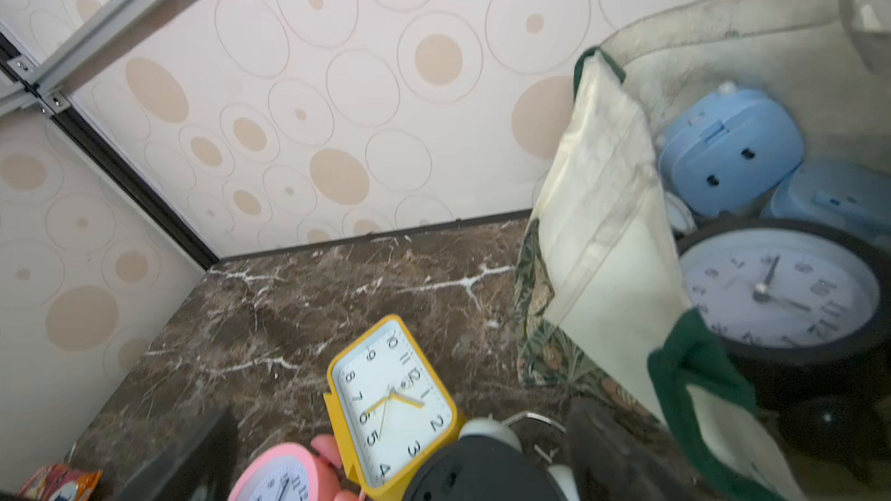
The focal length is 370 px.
Operator: Is the canvas bag at (611, 331) still farther away than 6 cm along the line the tool tip is pointing? Answer yes or no.
Robot: Yes
Operator: Please say whether the canvas bag at (611, 331) lies to the right of the robot's hand. Answer yes or no.
Robot: Yes
